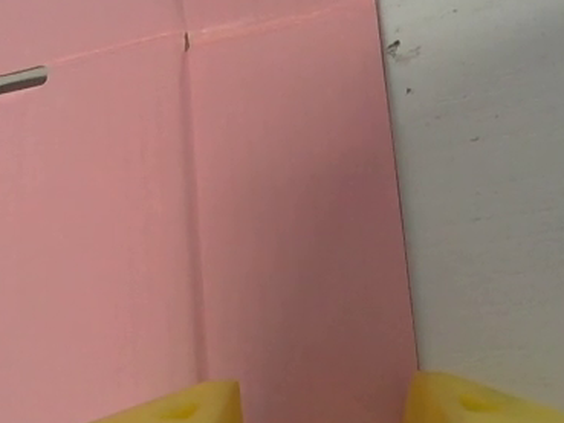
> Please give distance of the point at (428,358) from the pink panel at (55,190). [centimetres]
7.4 cm
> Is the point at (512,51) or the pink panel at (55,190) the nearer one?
the point at (512,51)
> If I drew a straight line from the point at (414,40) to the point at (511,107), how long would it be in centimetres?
1.8 cm
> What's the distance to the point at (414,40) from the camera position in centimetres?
9.1 cm
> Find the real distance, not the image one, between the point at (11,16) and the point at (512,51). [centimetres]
10.2 cm
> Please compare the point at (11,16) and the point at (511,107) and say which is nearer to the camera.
the point at (511,107)
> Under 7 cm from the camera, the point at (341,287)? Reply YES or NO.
NO
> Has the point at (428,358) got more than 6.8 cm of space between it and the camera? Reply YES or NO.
YES
